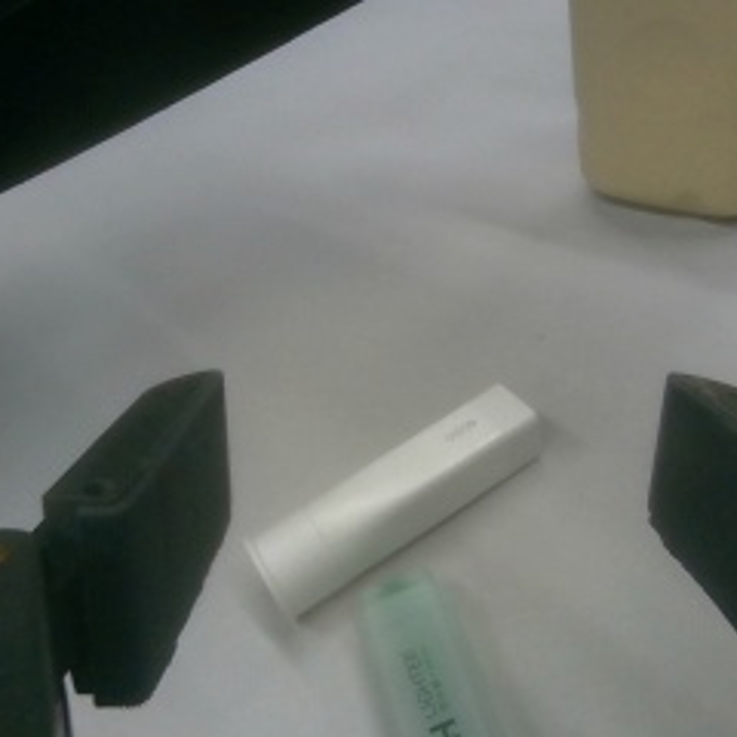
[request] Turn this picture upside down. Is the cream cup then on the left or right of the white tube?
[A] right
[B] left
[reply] [B] left
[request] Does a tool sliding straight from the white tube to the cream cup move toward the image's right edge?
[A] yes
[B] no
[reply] [A] yes
